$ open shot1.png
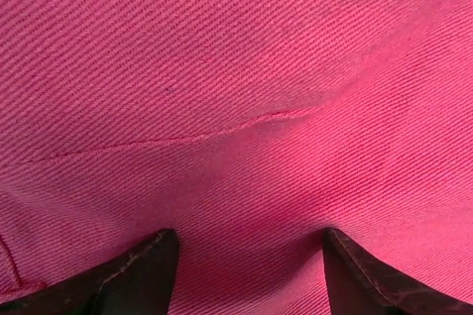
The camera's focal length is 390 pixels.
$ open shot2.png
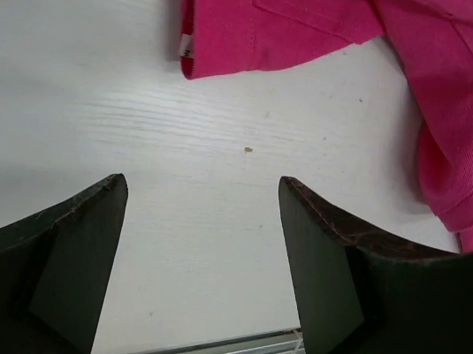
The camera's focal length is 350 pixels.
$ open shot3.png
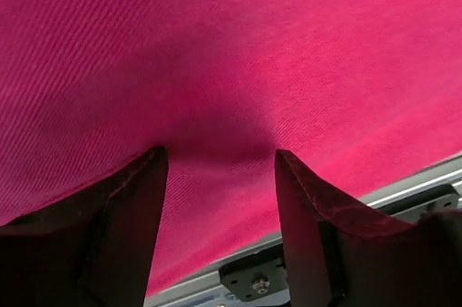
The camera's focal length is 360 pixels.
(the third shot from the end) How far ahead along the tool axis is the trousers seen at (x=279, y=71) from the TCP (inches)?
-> 0.4 inches
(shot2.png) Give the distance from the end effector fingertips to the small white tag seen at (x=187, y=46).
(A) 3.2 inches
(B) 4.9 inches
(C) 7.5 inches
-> A
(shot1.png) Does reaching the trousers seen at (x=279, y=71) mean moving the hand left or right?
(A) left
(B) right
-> B
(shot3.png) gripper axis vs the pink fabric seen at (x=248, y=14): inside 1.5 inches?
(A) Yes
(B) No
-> B
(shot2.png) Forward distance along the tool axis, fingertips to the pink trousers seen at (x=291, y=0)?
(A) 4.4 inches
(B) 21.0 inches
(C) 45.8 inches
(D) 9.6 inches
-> A
